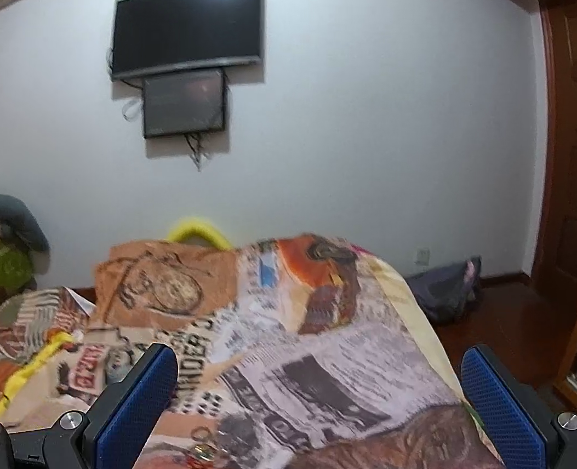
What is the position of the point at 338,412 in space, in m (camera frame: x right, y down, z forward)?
(0.057, 0.212, 0.361)

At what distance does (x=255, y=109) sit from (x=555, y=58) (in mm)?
1802

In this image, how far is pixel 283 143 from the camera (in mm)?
1561

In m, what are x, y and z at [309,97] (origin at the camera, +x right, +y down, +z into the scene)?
(0.092, -0.648, 1.511)

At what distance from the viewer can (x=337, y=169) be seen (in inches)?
63.66

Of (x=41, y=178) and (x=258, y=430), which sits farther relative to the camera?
(x=41, y=178)

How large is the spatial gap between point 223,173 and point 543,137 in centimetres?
189.5

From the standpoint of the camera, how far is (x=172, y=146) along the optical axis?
1.510 metres

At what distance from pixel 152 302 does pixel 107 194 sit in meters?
1.057

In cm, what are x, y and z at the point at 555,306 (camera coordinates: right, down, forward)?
(160.8, 41.3, 154.2)

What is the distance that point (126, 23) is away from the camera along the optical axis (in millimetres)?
1248

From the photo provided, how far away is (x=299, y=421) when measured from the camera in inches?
12.98

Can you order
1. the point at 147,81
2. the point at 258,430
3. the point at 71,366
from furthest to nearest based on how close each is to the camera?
the point at 147,81
the point at 71,366
the point at 258,430

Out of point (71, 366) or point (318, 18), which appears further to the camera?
point (318, 18)

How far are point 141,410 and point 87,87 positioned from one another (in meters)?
1.801

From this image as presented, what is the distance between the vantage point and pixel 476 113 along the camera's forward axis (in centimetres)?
159.4

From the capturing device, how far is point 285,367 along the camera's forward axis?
439 mm

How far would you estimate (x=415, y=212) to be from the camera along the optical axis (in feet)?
5.650

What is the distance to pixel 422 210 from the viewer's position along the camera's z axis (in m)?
1.722

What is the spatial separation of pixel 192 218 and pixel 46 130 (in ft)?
3.196

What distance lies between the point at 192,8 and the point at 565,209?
2235 mm

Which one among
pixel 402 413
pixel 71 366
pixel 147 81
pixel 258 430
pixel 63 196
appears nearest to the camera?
pixel 258 430

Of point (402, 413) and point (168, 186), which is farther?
point (168, 186)
